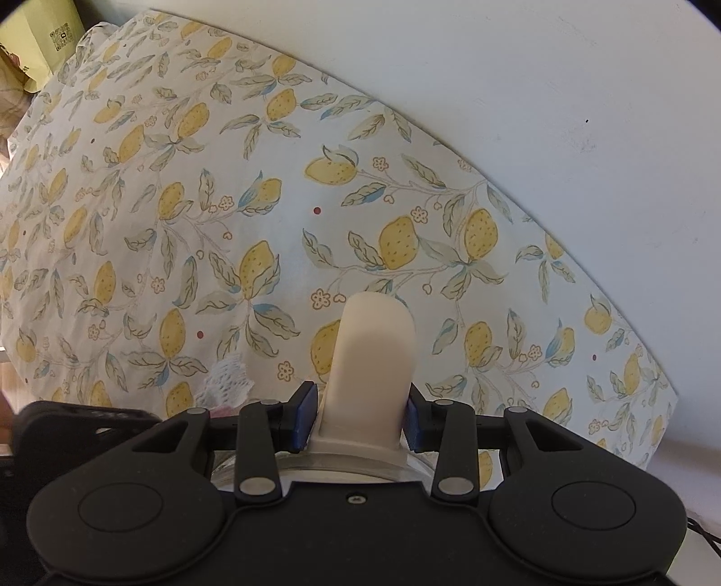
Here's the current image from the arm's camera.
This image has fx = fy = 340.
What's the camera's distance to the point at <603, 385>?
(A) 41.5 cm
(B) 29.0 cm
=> (B) 29.0 cm
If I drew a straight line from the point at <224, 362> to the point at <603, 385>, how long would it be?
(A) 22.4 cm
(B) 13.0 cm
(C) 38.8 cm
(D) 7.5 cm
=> (C) 38.8 cm
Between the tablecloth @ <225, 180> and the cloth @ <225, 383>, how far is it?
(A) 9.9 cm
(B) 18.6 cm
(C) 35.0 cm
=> (B) 18.6 cm
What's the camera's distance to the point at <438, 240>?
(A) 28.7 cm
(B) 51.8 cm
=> (A) 28.7 cm
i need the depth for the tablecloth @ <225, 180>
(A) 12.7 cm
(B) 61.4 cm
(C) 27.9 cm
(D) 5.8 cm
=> (C) 27.9 cm
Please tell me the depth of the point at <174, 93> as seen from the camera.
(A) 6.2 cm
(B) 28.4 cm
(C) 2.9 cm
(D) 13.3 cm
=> (B) 28.4 cm
